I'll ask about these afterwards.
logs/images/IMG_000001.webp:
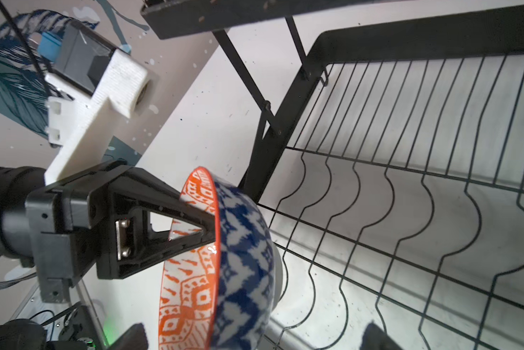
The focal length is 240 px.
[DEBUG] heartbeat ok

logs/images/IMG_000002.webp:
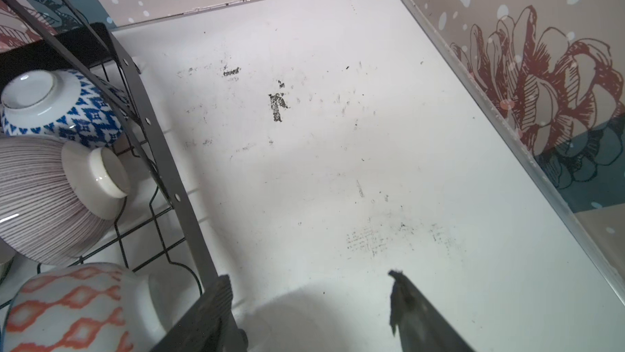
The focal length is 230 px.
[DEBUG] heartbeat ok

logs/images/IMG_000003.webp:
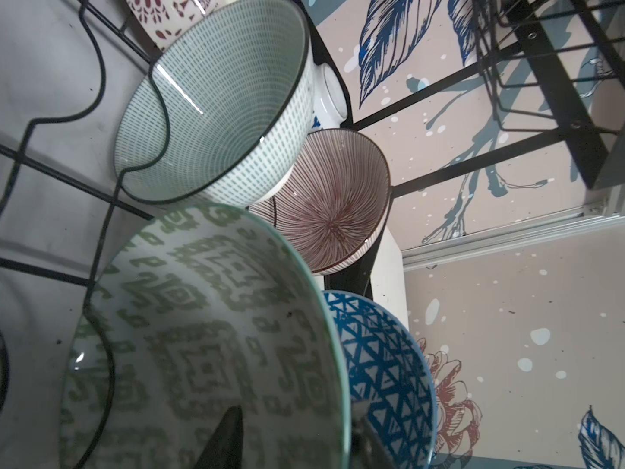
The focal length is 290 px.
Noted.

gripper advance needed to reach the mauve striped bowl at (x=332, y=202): 7.5 inches
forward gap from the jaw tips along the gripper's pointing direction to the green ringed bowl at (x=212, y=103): 5.2 inches
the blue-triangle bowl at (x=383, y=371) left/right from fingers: 2.4 inches to the right
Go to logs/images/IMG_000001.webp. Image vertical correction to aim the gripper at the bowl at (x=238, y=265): Up
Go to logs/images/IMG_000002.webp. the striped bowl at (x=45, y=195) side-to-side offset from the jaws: 7.7 inches to the left
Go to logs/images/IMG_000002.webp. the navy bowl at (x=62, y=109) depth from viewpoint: 9.2 inches
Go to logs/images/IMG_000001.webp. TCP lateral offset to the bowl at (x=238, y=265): 0.2 inches to the left
